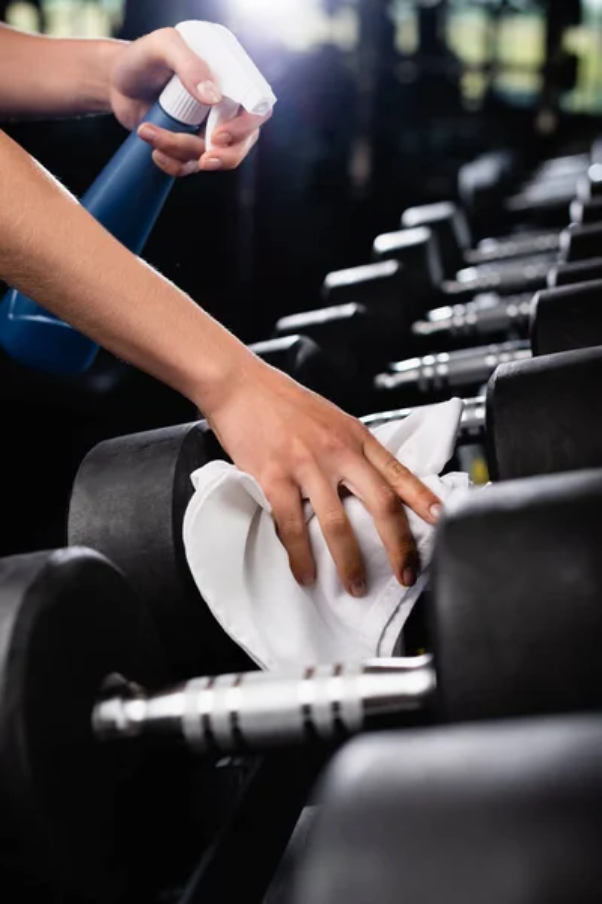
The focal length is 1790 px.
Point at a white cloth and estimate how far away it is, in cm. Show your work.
Location: (265, 571)
Opposite edges: (214, 613), (467, 475)
Size in pixels = sqrt((467 - 214)**2 + (613 - 475)**2) = 288 px
True size ~ 18.9 cm
Distance = focal length * true size / size in pixels = 1790 * 18.9 / 288 = 117.5 cm
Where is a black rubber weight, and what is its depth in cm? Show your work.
Location: (151, 537)
Opposite edges: (124, 437), (199, 672)
Size in pixels = sqrt((199 - 124)**2 + (672 - 437)**2) = 247 px
True size ~ 16.8 cm
Distance = focal length * true size / size in pixels = 1790 * 16.8 / 247 = 121.7 cm
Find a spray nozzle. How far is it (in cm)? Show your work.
Location: (224, 76)
Opposite edges: (208, 23), (209, 148)
Size in pixels = sqrt((209 - 208)**2 + (148 - 23)**2) = 125 px
True size ~ 10.3 cm
Distance = focal length * true size / size in pixels = 1790 * 10.3 / 125 = 147.5 cm
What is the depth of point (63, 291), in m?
1.199
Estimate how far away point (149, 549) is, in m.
1.205
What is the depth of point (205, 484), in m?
1.180
